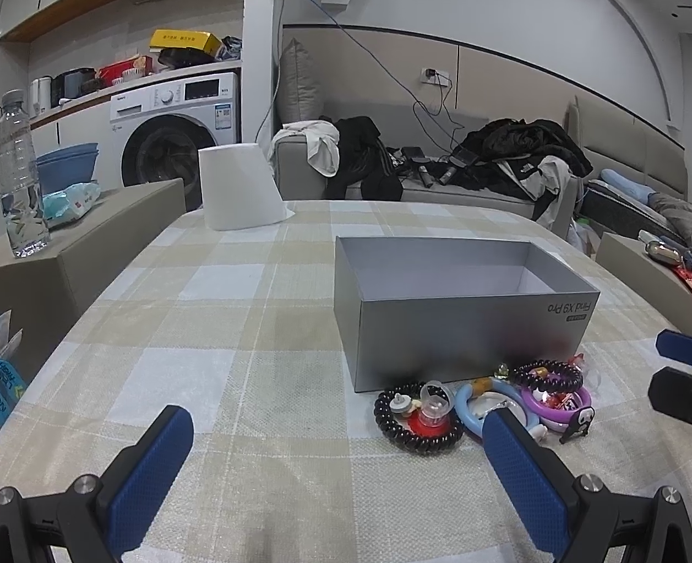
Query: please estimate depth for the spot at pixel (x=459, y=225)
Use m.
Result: 0.526
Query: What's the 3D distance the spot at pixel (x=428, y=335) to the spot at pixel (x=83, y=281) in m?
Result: 0.382
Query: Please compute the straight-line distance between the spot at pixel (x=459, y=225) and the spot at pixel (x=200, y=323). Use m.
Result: 0.426
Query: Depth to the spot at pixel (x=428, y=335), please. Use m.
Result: 0.186
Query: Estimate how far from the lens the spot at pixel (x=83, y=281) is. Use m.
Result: 0.315
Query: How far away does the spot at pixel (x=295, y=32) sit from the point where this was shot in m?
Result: 1.486
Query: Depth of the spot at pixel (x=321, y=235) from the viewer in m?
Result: 0.443
